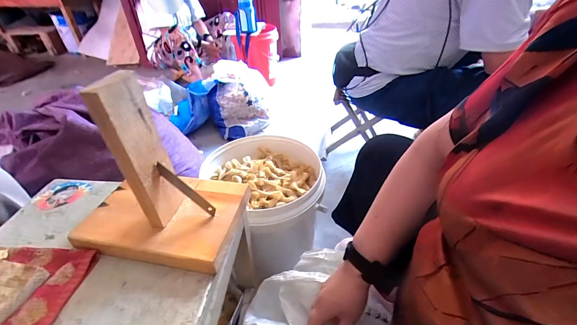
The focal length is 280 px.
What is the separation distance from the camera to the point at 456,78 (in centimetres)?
83.2

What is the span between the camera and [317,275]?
1.671 ft

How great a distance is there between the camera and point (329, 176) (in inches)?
47.25

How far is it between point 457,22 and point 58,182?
101.5 cm

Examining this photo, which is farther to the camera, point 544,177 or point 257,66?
point 257,66

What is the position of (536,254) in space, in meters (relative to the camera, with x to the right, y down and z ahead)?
(0.158, 0.058, 0.178)

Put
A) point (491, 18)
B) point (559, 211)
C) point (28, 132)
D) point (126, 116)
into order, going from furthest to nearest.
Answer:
1. point (28, 132)
2. point (491, 18)
3. point (126, 116)
4. point (559, 211)

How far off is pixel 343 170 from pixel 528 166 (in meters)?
1.027

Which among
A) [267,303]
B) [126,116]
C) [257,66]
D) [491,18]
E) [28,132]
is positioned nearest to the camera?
[126,116]

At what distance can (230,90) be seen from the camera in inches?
53.78

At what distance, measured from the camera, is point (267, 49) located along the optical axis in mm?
1872

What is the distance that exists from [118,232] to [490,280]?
1.324ft

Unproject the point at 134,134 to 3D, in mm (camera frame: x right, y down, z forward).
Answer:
(-167, -31, 304)

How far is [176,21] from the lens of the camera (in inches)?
68.07

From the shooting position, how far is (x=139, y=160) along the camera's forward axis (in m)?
0.313

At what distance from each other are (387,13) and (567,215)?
874mm

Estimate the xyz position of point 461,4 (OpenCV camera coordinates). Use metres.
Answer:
(0.462, -0.421, 0.746)

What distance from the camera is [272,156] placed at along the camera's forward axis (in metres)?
0.785

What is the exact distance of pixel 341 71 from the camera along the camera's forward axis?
1035 millimetres

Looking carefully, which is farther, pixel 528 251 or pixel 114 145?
pixel 114 145

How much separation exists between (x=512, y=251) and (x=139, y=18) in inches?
82.68

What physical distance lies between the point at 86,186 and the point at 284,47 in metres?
2.335

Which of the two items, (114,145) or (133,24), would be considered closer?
(114,145)
